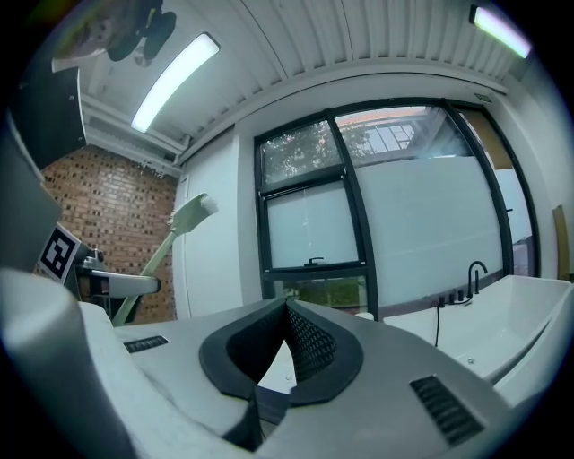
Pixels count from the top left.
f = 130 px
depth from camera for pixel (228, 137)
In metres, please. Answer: Maybe 1.765m.
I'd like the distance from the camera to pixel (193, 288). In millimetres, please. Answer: 1564mm, roughly.
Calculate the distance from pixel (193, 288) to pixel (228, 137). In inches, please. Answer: My estimate is 88.1in.
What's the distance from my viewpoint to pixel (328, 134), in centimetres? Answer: Roughly 151.9cm from the viewpoint.
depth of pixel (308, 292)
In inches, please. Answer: 52.2in or so.
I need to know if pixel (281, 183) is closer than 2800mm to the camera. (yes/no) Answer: yes
